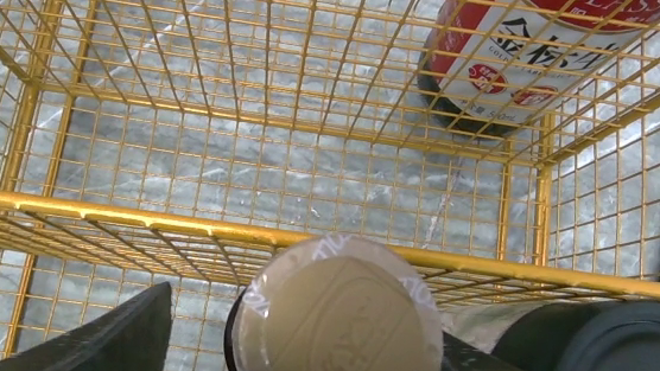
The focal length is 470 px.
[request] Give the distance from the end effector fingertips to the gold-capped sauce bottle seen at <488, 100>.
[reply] approx. 4.7 in
